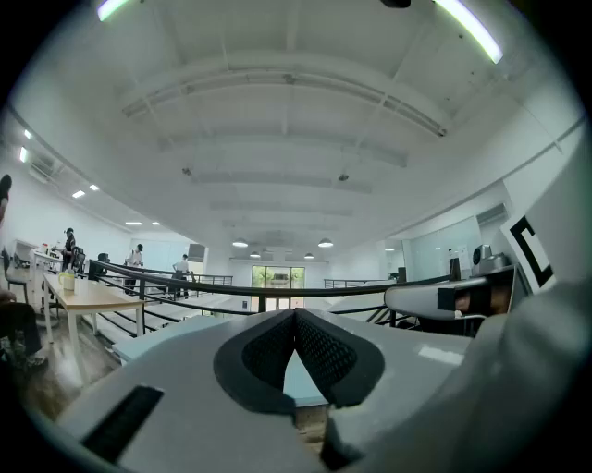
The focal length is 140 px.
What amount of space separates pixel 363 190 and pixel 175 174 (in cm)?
550.9

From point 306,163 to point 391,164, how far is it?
7.085 ft

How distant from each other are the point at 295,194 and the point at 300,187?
352 mm

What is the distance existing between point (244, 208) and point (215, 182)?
57.55 inches

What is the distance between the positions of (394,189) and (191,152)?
18.065 ft

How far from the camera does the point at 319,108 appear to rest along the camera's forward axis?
1886 mm

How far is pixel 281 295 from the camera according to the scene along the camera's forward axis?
1.224 metres

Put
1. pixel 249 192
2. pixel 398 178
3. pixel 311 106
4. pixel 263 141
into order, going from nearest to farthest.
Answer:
pixel 311 106
pixel 263 141
pixel 398 178
pixel 249 192

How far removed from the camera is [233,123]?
2.097 metres

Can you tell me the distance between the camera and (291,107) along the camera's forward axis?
1.889 metres

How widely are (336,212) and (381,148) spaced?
2835mm

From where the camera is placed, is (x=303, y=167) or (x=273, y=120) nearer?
(x=273, y=120)

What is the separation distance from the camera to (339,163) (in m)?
3.109

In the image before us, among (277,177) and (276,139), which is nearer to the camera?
(276,139)

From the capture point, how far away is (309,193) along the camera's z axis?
4.236 meters

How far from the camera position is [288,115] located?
2.029 m

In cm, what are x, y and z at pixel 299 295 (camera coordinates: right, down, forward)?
(3.4, 55.0, 123.8)

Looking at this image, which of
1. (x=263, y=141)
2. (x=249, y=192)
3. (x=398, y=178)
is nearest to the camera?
(x=263, y=141)

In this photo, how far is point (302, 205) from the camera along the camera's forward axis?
489.9 cm

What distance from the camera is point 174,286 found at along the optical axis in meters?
1.122

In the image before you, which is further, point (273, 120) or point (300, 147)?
point (300, 147)

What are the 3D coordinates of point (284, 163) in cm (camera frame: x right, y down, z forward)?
(-27.7, -183.0, 323.4)

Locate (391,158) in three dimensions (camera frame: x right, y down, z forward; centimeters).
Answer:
(226.1, -183.7, 264.9)
